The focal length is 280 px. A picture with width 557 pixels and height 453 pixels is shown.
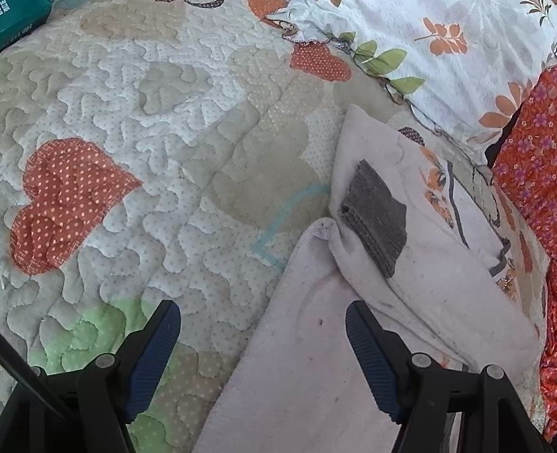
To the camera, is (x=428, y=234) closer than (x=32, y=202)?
No

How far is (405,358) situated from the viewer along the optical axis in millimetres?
74

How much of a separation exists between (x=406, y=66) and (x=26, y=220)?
44.2 cm

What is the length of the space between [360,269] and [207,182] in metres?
0.128

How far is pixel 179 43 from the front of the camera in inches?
8.38

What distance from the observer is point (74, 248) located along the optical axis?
4.80 inches

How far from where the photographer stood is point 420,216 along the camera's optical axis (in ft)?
0.881

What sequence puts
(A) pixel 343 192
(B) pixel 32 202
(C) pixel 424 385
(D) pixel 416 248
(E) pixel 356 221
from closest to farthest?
(C) pixel 424 385 < (B) pixel 32 202 < (E) pixel 356 221 < (A) pixel 343 192 < (D) pixel 416 248

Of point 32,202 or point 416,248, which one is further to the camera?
point 416,248

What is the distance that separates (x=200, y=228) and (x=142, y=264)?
0.143ft

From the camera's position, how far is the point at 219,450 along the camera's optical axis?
116 mm

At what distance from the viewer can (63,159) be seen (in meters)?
0.137

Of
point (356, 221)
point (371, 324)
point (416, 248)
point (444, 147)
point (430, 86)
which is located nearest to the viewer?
point (371, 324)

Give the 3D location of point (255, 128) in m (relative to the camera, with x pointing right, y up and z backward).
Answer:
(-0.019, 0.081, -0.219)

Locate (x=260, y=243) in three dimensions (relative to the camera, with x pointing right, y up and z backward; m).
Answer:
(-0.012, -0.012, -0.184)

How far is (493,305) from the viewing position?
262 millimetres

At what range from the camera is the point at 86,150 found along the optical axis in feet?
0.480

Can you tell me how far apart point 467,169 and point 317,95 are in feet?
0.951

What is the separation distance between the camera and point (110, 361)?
2.55 inches

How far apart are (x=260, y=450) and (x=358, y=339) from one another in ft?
0.336

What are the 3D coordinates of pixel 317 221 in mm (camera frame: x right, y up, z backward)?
(29, 4, -202)

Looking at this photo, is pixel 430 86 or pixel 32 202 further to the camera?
pixel 430 86

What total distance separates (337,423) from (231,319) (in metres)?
0.107
